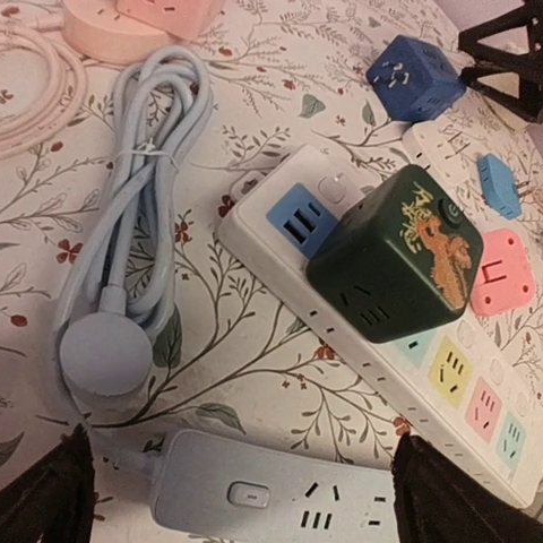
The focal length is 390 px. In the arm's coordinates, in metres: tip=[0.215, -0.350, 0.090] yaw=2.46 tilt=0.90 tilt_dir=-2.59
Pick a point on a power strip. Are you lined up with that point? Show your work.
Power strip: at (446, 378)
Spot straight below the gripper: (191, 445)
Error right in the image ≈ 0.146 m
Error up in the image ≈ 0.026 m
Image right, in the arm's axes = (cos(yaw), sin(yaw)) = (cos(2.46), sin(2.46)) = (-0.777, 0.630)
Image up, in the arm's axes = (-sin(yaw), cos(yaw)) = (-0.630, -0.777)
Move = error right × image right + error up × image up = 0.146 × (-0.777, 0.630) + 0.026 × (-0.630, -0.777) = (-0.130, 0.072) m
Target = tip + move = (0.215, -0.350) + (-0.130, 0.072) = (0.085, -0.278) m
Distance to move = √((-0.130)² + 0.072²) = 0.149 m
Lined up (within 0.02 m)? 0.149 ≥ 0.02, so no
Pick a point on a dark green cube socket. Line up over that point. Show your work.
Dark green cube socket: at (398, 263)
Spot straight below the gripper: (191, 445)
Error right in the image ≈ 0.061 m
Error up in the image ≈ 0.065 m
Image right, in the arm's axes = (cos(yaw), sin(yaw)) = (cos(2.46), sin(2.46)) = (-0.777, 0.630)
Image up, in the arm's axes = (-sin(yaw), cos(yaw)) = (-0.630, -0.777)
Move = error right × image right + error up × image up = 0.061 × (-0.777, 0.630) + 0.065 × (-0.630, -0.777) = (-0.088, -0.012) m
Target = tip + move = (0.215, -0.350) + (-0.088, -0.012) = (0.127, -0.362) m
Distance to move = √((-0.088)² + (-0.012)²) = 0.089 m
Lined up before moving (within 0.02 m)? 0.089 ≥ 0.02, so no
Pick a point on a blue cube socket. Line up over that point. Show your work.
Blue cube socket: at (413, 78)
Spot straight below the gripper: (191, 445)
Error right in the image ≈ 0.167 m
Error up in the image ≈ 0.263 m
Image right, in the arm's axes = (cos(yaw), sin(yaw)) = (cos(2.46), sin(2.46)) = (-0.777, 0.630)
Image up, in the arm's axes = (-sin(yaw), cos(yaw)) = (-0.630, -0.777)
Move = error right × image right + error up × image up = 0.167 × (-0.777, 0.630) + 0.263 × (-0.630, -0.777) = (-0.295, -0.099) m
Target = tip + move = (0.215, -0.350) + (-0.295, -0.099) = (-0.080, -0.449) m
Distance to move = √((-0.295)² + (-0.099)²) = 0.311 m
Lined up before moving (within 0.02 m)? 0.311 ≥ 0.02, so no
